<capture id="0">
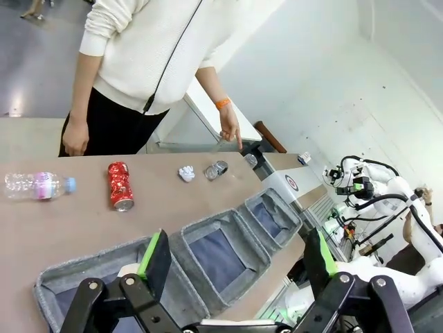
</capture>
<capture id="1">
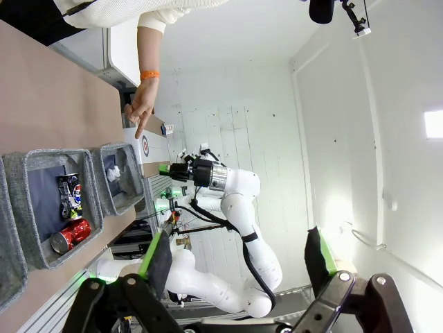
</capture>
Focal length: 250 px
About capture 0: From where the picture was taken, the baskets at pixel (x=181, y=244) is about 0.55 m away.
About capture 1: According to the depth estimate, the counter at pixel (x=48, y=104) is 0.51 m from the camera.
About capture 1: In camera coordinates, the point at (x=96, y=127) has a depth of 0.80 m.
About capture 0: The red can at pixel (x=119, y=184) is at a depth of 0.58 m.
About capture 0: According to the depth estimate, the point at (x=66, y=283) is 0.36 m from the camera.
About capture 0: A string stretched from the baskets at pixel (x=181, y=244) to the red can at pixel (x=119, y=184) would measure 0.21 m.
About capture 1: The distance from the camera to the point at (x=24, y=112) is 0.42 m.
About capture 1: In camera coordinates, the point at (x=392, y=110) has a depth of 1.59 m.
